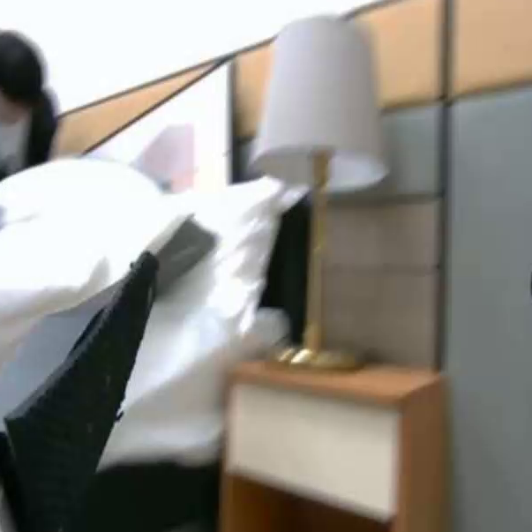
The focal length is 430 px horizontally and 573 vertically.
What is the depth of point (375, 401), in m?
0.73
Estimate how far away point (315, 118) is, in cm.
83.7
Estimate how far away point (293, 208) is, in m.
1.19
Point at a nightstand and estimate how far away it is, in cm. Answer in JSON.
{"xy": [337, 454], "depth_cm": 76.6}
